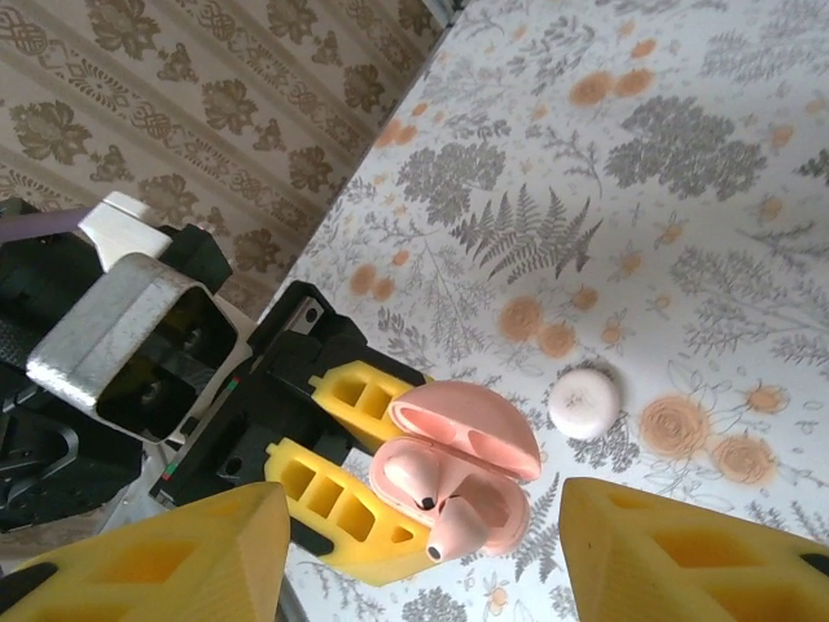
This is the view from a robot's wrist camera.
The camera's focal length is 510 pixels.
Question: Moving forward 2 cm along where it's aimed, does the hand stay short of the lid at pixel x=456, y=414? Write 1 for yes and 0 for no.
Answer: 1

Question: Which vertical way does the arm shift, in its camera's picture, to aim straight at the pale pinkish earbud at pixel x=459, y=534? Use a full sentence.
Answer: In the camera picture, the jaws need to travel toward the pale pinkish earbud at pixel x=459, y=534 by going down.

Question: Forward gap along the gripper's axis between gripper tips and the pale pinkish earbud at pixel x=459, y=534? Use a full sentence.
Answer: Depth-wise, along the approach, the pale pinkish earbud at pixel x=459, y=534 lies in front of the fingers by 2.1 cm.

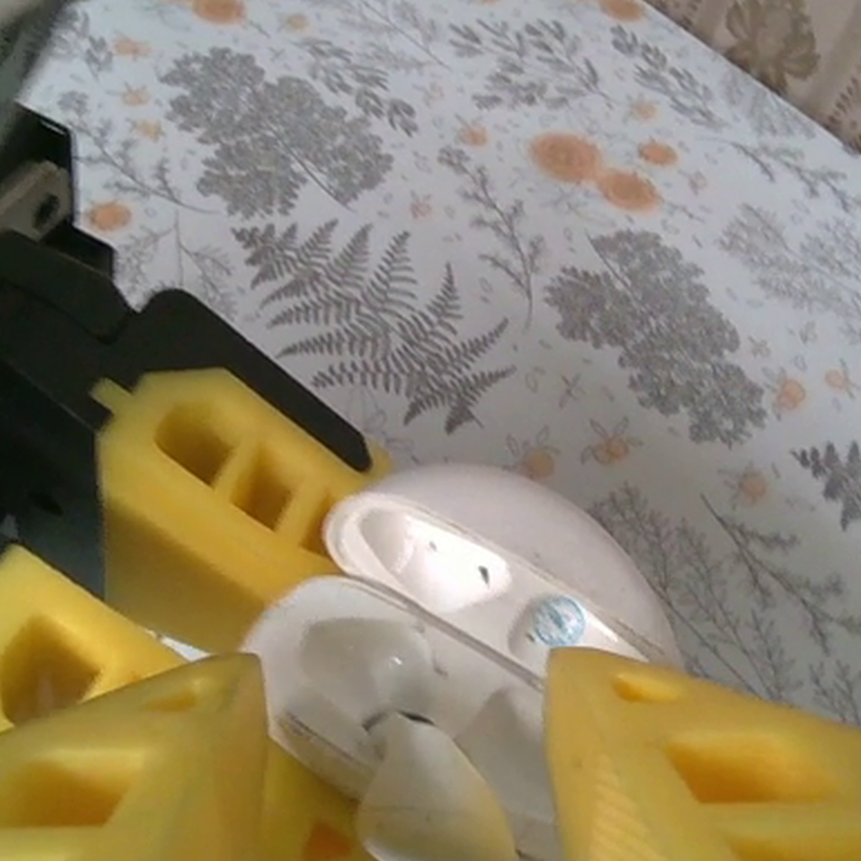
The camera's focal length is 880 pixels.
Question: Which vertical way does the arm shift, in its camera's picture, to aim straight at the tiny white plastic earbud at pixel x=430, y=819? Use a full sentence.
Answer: In the camera picture, the jaws need to travel toward the tiny white plastic earbud at pixel x=430, y=819 by going down.

